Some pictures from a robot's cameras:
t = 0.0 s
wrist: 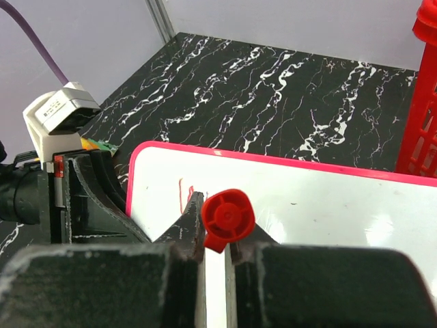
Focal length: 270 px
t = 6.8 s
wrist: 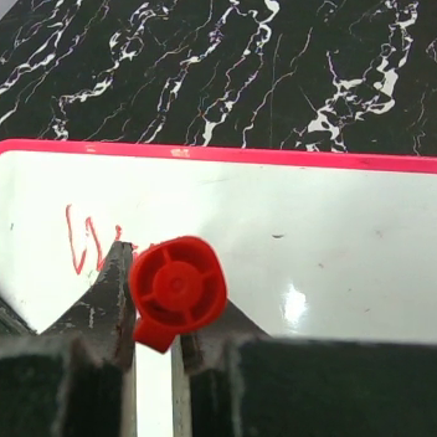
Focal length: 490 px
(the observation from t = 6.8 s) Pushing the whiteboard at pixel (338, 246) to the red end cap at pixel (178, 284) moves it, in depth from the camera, closer
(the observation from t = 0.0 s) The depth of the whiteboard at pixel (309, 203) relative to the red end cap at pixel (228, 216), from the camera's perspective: farther.
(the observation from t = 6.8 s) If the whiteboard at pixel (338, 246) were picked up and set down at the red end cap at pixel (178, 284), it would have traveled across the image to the left.
